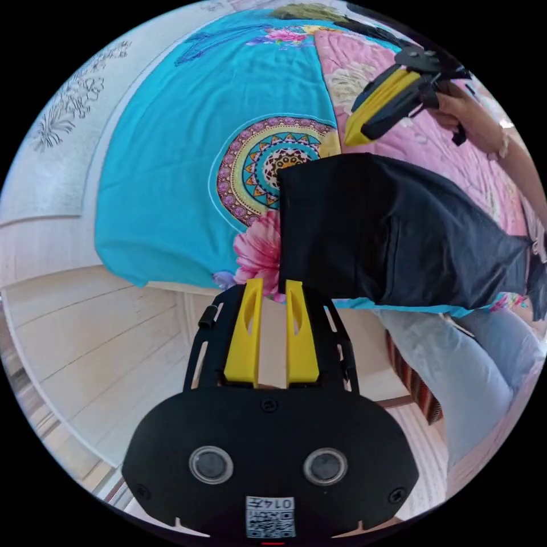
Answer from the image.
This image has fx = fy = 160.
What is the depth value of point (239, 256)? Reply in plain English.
273mm or so.
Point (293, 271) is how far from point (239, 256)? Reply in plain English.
Best guess: 98mm.
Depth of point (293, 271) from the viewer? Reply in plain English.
Approximately 261mm.
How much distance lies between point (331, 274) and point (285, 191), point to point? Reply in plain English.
Best guess: 150mm.
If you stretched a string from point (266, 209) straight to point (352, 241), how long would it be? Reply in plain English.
Approximately 150mm.
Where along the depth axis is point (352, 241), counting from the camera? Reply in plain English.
I'd estimate 231mm.
